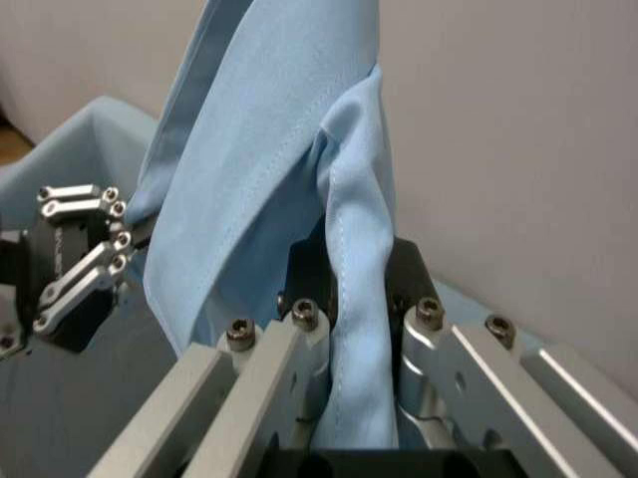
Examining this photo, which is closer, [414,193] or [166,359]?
[414,193]

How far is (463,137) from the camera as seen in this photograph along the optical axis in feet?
1.984

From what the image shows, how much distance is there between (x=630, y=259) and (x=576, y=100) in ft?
0.698

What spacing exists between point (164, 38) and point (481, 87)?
949 millimetres

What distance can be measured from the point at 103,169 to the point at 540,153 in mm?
1607

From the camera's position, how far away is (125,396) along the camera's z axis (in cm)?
93.5

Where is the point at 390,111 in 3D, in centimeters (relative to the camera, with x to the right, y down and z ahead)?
(15.5, -20.2, 67.2)

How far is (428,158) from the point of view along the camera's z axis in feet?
2.158

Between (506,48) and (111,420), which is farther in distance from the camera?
(111,420)

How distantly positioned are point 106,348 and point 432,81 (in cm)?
110.8

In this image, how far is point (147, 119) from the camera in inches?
47.58

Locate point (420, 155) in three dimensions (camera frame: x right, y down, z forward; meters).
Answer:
(0.215, -0.131, 0.666)

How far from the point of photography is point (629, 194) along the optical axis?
48.7 cm

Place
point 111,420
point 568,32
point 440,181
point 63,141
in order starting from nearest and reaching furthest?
point 568,32
point 440,181
point 111,420
point 63,141

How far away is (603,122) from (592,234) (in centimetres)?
13.8

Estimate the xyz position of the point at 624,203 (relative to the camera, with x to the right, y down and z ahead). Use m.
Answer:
(0.479, -0.042, 0.495)

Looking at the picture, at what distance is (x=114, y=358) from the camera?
1012 millimetres

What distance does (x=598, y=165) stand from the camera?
49.8 centimetres

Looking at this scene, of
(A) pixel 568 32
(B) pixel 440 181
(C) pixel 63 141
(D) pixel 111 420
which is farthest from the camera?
(C) pixel 63 141

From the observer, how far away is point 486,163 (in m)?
0.594

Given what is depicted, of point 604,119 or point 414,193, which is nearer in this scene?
point 604,119

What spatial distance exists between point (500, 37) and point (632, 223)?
299 millimetres

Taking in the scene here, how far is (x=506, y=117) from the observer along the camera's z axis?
55.1cm
